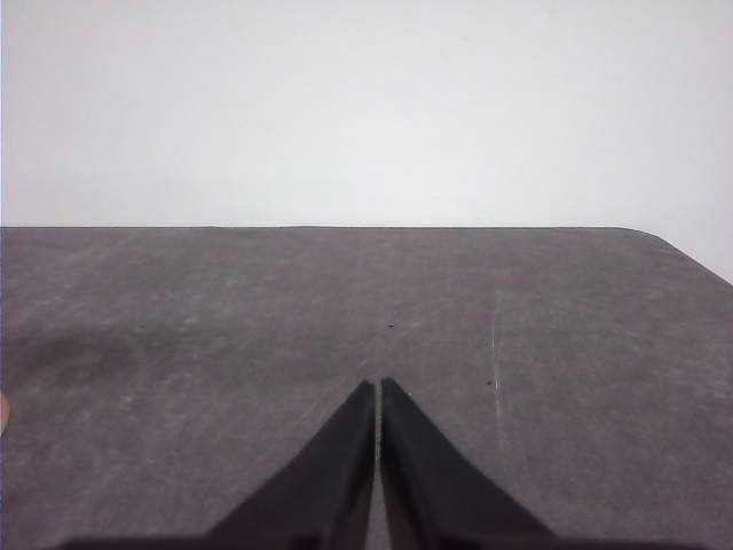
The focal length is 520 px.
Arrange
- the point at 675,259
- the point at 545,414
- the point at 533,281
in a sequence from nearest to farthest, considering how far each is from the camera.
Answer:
the point at 545,414
the point at 533,281
the point at 675,259

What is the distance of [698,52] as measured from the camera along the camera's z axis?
0.648 meters

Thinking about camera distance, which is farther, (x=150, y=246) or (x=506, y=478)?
(x=150, y=246)

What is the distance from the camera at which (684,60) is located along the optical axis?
2.141 feet

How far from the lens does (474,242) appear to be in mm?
686

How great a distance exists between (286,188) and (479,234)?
275 mm

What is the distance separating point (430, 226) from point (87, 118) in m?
0.478

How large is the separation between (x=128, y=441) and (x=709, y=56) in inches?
29.93

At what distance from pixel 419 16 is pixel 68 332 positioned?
520mm

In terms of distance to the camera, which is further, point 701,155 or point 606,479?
point 701,155

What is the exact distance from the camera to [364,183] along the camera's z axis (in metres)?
0.719

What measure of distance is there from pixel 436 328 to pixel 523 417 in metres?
0.133

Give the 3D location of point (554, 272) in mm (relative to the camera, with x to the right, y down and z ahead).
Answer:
(205, -2, 596)

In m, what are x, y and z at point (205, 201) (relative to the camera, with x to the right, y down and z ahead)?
(-0.239, -0.101, 0.726)

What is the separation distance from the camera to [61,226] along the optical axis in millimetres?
732

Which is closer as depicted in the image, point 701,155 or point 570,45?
point 570,45

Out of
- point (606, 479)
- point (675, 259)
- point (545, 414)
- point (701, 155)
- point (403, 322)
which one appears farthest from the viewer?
point (701, 155)

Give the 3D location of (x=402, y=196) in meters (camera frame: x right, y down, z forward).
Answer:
(0.037, -0.108, 0.727)

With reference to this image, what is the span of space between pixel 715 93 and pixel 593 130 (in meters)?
0.155

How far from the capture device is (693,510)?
0.947 feet

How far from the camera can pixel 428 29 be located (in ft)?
2.105

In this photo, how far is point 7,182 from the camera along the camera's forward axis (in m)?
0.710

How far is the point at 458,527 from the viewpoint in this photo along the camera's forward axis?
2.71 inches
